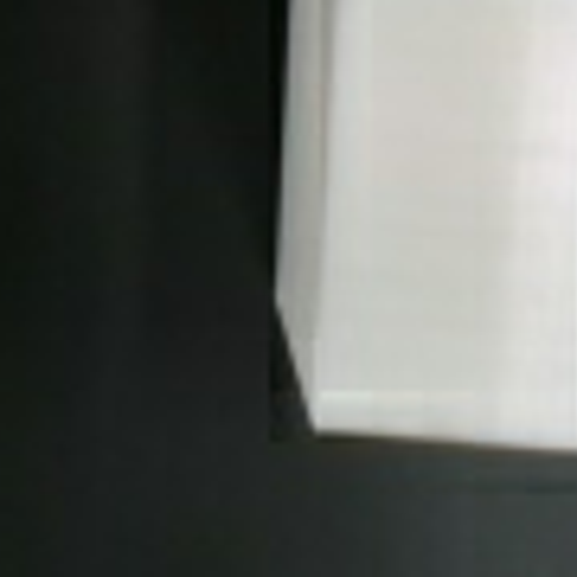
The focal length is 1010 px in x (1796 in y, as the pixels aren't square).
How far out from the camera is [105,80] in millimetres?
131

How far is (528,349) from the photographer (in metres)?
0.110

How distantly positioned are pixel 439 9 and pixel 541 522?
0.059m

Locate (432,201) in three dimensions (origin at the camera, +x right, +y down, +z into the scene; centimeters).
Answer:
(1.5, -0.5, 10.7)

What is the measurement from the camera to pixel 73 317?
5.29 inches

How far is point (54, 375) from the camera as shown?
0.135 meters

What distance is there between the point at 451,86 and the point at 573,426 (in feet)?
0.080

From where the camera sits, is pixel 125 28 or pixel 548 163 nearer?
pixel 548 163

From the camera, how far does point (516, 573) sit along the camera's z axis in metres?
0.149

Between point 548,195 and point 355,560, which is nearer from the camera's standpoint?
point 548,195

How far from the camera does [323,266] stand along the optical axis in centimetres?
10.6

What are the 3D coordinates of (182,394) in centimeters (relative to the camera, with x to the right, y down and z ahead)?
(-1.4, 0.8, 13.8)

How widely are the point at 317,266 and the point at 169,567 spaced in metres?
0.045

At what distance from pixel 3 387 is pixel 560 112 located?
7.3cm

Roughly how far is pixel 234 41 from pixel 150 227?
0.018 m

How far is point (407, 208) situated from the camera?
0.107 metres

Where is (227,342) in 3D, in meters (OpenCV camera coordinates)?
(-0.008, 0.004, 0.138)

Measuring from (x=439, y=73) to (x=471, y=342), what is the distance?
0.016 metres

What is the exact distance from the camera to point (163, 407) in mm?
138

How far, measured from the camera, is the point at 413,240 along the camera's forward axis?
0.107m
